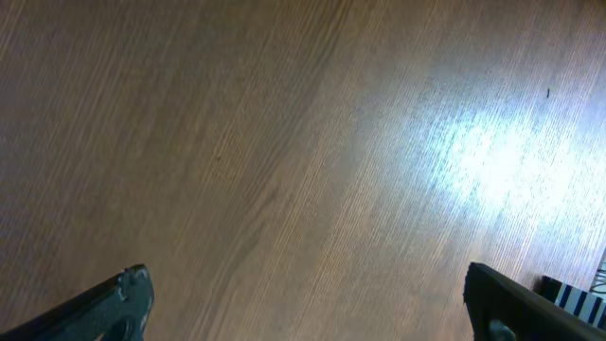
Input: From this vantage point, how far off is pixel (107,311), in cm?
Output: Close to 7 cm.
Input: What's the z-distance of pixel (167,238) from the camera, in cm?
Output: The depth is 30 cm.
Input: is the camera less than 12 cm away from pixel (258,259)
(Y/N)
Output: N
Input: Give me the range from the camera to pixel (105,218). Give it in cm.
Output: Maybe 29 cm.
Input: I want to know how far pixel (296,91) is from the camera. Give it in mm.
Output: About 308 mm from the camera.
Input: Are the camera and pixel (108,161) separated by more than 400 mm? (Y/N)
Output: N
